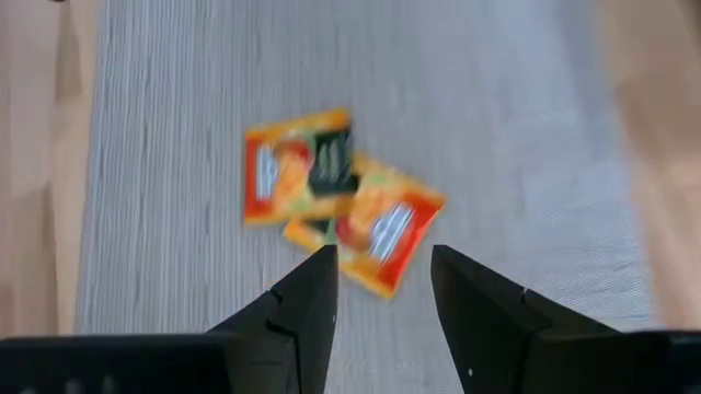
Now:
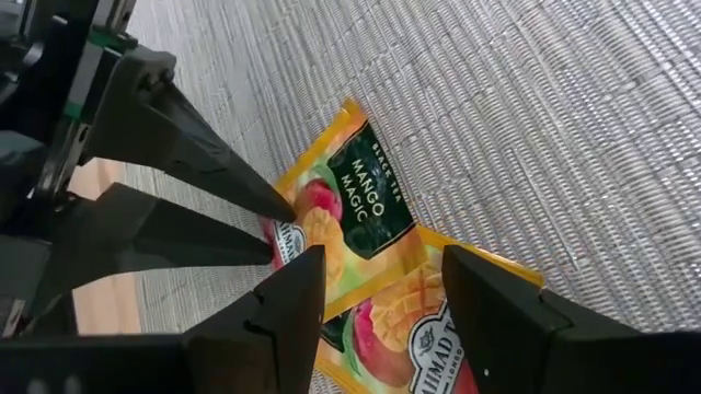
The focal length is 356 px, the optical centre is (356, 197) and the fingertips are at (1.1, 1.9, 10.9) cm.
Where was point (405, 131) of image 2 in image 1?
[370, 129]
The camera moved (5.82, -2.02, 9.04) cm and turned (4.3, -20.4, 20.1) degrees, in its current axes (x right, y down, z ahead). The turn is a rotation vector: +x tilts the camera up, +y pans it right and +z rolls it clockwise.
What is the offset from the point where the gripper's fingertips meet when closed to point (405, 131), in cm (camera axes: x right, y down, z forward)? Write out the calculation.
Same point in image 1: (370, 129)
Lens distortion: small
Corrected for the turn = (370, 129) rotated by (-4.3, 20.4, -20.1) degrees = (479, 129)
Parallax in x = 479 - 405 = 74 px
Pixels from centre = 479 - 356 = 123 px
Depth = (focal length · move right - pixels from centre · move ahead) / parallax = (356 · 5.82 - 123 · 9.04) / 74 = (2071.92 - 1111.92) / 74 = 960 / 74 = 13.0 cm
Right of the camera = (x - centre x) · depth / focal length = (405 - 356) · 13.0 / 356 = 1.8 cm
Down from the camera = (y - centre y) · depth / focal length = (131 - 197) · 13.0 / 356 = -2.4 cm
From the fingertips = (right, down, depth) - fingertips = (1.8, -2.4, 13.0) - (1.1, 1.9, 10.9) = (0.7, -4.3, 2.1) cm
Would closing now pinch that exact spot? no
